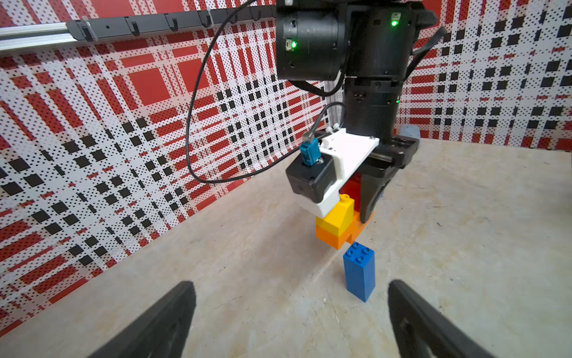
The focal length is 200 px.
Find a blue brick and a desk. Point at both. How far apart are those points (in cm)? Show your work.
Blue brick: pixel (359, 272), depth ~ 27.4 cm
Desk: pixel (464, 248), depth ~ 33.6 cm
Offset in the image plane ~ 19.8 cm
Depth offset = 33.6 - 27.4 = 6.2 cm
Straight-line distance = sqrt(offset in the image plane**2 + depth offset**2) = sqrt(19.8**2 + 6.2**2) = 20.7 cm
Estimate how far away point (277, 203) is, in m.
0.56
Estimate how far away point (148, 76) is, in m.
0.49
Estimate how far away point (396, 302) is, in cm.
8.7
